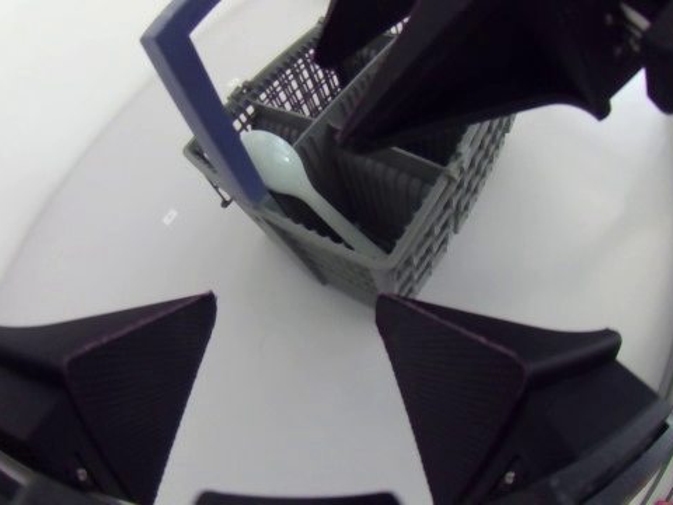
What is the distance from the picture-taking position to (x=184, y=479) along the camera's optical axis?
0.197 m

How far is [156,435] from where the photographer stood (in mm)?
61

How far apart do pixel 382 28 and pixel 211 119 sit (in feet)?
0.293

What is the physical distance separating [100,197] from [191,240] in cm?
24.0

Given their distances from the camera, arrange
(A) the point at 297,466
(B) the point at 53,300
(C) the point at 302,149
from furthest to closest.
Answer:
(B) the point at 53,300 → (A) the point at 297,466 → (C) the point at 302,149

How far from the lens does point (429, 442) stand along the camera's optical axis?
75mm

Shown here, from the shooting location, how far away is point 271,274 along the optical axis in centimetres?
26.0

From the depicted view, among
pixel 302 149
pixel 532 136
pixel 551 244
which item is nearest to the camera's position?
pixel 302 149

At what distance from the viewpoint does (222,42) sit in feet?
1.612

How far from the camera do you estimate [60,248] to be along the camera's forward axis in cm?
36.4

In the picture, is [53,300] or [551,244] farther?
[53,300]

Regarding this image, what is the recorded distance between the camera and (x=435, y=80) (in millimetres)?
73

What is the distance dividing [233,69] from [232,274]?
35.5cm

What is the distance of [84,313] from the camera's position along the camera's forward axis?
0.297 metres

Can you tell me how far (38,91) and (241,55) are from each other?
40.1 cm

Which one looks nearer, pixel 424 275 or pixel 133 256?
pixel 424 275

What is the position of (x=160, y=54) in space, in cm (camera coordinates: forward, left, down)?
(6.8, 4.9, -5.7)

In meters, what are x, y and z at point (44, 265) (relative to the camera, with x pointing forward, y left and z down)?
(0.364, 0.483, 0.034)

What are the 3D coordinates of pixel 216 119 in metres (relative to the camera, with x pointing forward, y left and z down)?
(0.098, 0.041, -0.046)

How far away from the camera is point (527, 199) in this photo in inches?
9.07

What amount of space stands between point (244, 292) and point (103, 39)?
0.575 meters

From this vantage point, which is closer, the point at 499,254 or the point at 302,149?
the point at 302,149

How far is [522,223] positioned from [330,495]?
24.8 cm
